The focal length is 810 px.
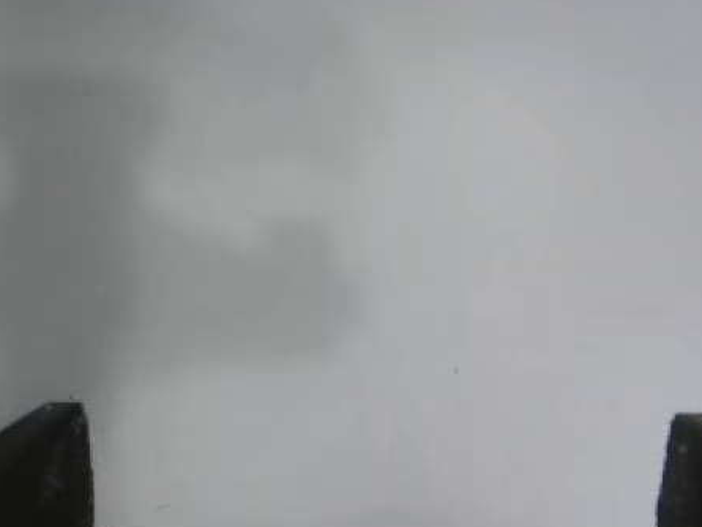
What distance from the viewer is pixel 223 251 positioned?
362 mm

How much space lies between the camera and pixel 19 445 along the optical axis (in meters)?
0.10

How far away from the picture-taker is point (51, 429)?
10.8 cm

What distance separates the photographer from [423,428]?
1.118ft

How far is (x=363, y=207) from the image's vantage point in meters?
0.36

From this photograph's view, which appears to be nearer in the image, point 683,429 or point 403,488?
point 683,429

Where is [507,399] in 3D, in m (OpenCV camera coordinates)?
(0.065, 0.057, 0.338)

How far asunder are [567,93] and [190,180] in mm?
172

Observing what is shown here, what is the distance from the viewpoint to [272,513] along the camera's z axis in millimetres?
346

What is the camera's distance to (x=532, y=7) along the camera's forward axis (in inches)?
14.12

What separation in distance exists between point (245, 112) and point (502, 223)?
0.415 feet

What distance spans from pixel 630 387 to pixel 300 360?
13.9 cm

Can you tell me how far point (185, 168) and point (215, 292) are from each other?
5.9cm

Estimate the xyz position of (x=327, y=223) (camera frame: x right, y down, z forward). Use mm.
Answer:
(-10, -18, 357)

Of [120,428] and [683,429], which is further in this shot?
[120,428]

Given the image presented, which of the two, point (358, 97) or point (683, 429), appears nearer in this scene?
point (683, 429)

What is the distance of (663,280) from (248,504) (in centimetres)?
19.9

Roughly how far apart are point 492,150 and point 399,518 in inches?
6.37

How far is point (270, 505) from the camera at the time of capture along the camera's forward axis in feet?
1.14

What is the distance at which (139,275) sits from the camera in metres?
0.36

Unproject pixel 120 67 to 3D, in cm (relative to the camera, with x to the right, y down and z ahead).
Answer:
(-10.6, -9.1, 38.0)
